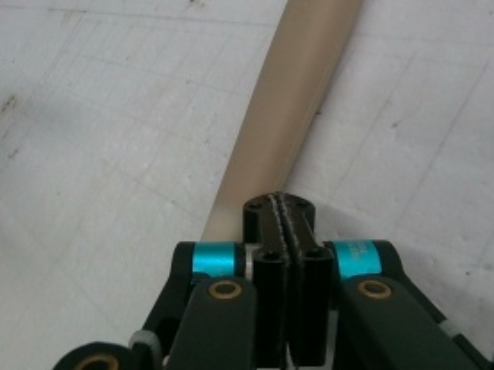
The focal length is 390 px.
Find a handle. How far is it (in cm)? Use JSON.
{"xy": [298, 97], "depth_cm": 10.0}
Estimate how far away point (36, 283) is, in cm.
16.9
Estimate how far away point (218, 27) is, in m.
0.168
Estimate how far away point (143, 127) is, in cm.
17.0
